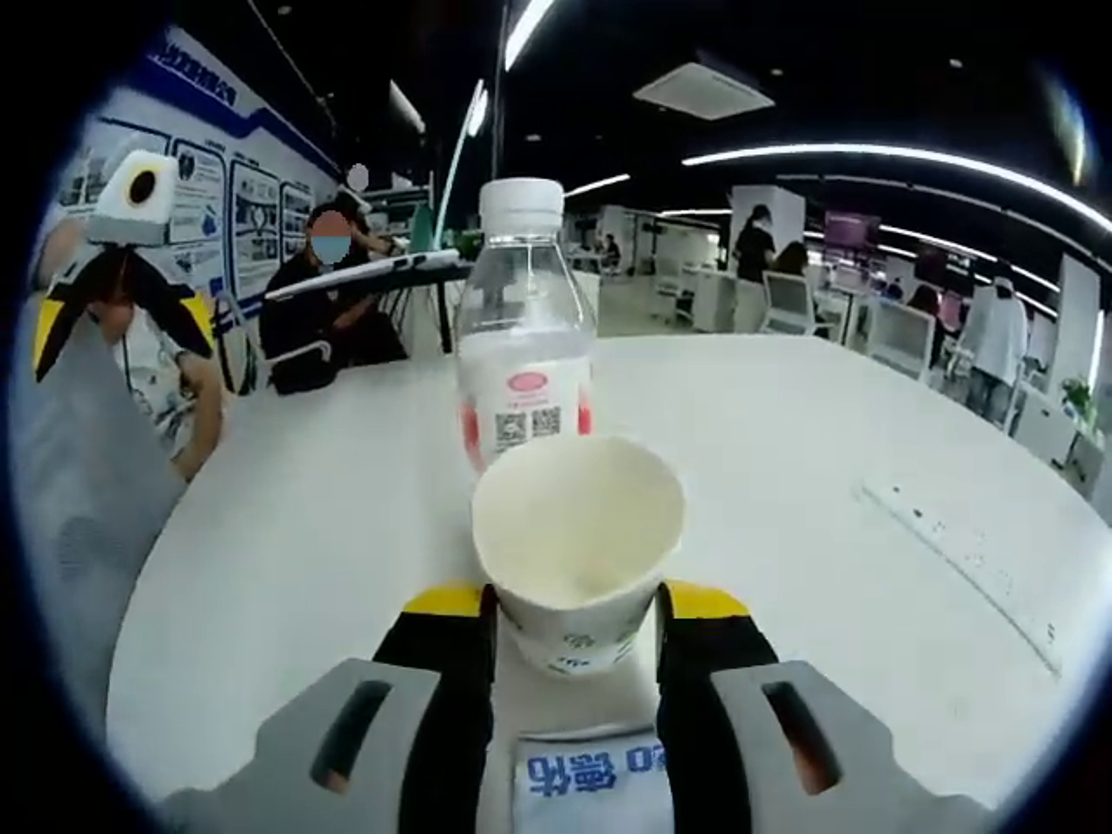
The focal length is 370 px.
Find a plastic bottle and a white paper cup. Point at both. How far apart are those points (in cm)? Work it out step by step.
Plastic bottle: pixel (523, 317), depth ≈ 12.2 cm
White paper cup: pixel (549, 490), depth ≈ 12.2 cm
Difference in the image plane ≈ 6.0 cm
Depth difference = 12.2 - 12.2 = 0.0 cm
Total distance = √(difference in the image plane² + depth difference²) = √(6.0² + 0.0²) = 6.0 cm
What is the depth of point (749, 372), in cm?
47.4
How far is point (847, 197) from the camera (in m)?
3.470
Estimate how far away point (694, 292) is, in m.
4.133
